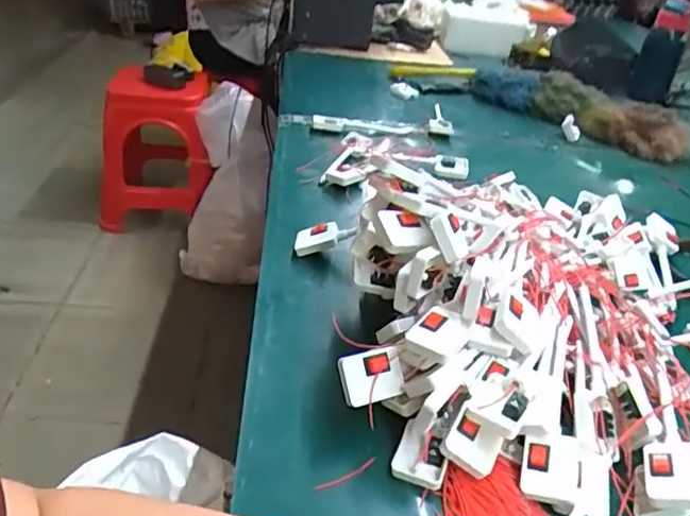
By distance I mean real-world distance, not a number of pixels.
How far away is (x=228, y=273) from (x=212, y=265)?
50 mm

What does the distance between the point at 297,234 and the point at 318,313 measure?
0.131 m

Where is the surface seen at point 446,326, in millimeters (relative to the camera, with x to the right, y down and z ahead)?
(77, 52, 456)

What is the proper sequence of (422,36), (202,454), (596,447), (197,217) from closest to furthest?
(596,447)
(202,454)
(422,36)
(197,217)

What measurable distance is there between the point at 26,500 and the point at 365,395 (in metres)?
0.236

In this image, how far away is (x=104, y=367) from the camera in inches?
54.20

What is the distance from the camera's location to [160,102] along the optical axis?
1.680m

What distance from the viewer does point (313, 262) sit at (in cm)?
66.6

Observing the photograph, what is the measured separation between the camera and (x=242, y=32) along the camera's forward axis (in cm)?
197.4

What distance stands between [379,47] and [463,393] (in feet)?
3.750

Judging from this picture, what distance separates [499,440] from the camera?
1.434 feet

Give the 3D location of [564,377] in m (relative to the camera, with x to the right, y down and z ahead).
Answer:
(0.176, 0.096, 0.483)

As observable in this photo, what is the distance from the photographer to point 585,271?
0.596 m

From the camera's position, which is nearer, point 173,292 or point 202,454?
point 202,454

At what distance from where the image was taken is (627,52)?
56.44 inches

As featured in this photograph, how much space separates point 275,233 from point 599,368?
1.230 ft

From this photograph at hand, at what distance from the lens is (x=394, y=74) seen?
123.9 centimetres

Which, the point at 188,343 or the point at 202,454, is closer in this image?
the point at 202,454

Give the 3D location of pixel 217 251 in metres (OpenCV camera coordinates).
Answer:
(-0.350, -0.019, 1.647)

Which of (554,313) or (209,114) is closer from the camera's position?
(554,313)

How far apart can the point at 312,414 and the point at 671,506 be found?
25.9 centimetres

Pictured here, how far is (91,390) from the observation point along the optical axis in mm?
1374

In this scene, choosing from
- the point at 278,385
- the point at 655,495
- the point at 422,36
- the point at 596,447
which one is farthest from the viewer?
the point at 422,36
